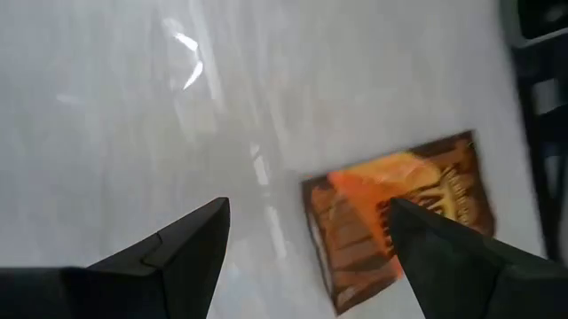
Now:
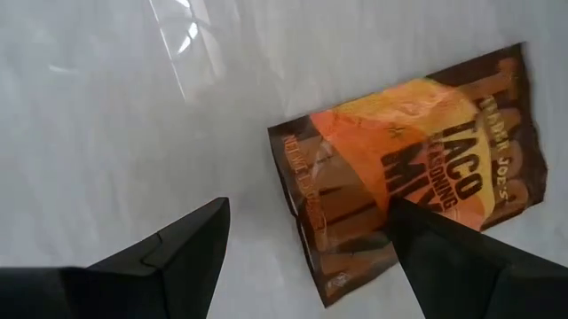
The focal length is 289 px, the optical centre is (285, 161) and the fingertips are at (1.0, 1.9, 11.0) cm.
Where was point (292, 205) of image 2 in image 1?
[314, 237]
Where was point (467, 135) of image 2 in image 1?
[435, 191]
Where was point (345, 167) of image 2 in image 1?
[352, 209]
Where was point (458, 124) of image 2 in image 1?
[428, 184]
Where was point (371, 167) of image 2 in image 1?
[370, 210]
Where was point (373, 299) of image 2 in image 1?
[376, 310]
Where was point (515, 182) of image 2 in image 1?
[473, 227]
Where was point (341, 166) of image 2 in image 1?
[349, 208]
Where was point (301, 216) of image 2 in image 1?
[324, 244]
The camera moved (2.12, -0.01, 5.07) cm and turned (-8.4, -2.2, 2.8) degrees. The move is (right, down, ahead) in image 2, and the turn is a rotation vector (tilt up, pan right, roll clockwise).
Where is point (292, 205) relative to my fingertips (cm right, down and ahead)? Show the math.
In image 1: (314, 237)
Lens distortion: small
Corrected for the turn = (314, 237) rotated by (8.4, 2.2, -2.8) degrees = (327, 192)
Shift in x = 327 − 292 = 35 px
Pixels from centre = 327 − 285 = 42 px
Depth = (focal length × move right − pixels from centre × move ahead) / shift = (289 × 2.12 − 42 × 5.07) / 35 = (612.68 − 212.94) / 35 = 399.74 / 35 = 11.4 cm
Right of the camera = (x − centre x) × depth / focal length = (292 − 285) × 11.4 / 289 = 0.3 cm
Down from the camera = (y − centre y) × depth / focal length = (205 − 161) × 11.4 / 289 = 1.7 cm
From the fingertips = (right, down, depth) − fingertips = (0.3, 1.7, 11.4) − (1.0, 1.9, 11.0) = (-0.7, -0.2, 0.4) cm
If I closed now, would that point be between the fingertips? yes
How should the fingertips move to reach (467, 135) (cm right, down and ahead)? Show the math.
In image 1: (435, 191)
Lens distortion: small
Corrected for the turn = (435, 191) rotated by (8.4, 2.2, -2.8) degrees = (449, 141)
Shift in x = 449 − 467 = -18 px
Pixels from centre = 449 − 285 = 164 px
Depth = (focal length × move right − pixels from centre × move ahead) / shift = (289 × 2.12 − 164 × 5.07) / (-18) = (612.68 − 831.48) / (-18) = -218.8 / (-18) = 12.2 cm
Right of the camera = (x − centre x) × depth / focal length = (467 − 285) × 12.2 / 289 = 7.7 cm
Down from the camera = (y − centre y) × depth / focal length = (135 − 161) × 12.2 / 289 = -1.1 cm
From the fingertips = (right, down, depth) − fingertips = (7.7, -1.1, 12.2) − (1.0, 1.9, 11.0) = (6.7, -3.0, 1.2) cm
If I closed now, would that point be between the fingertips? no
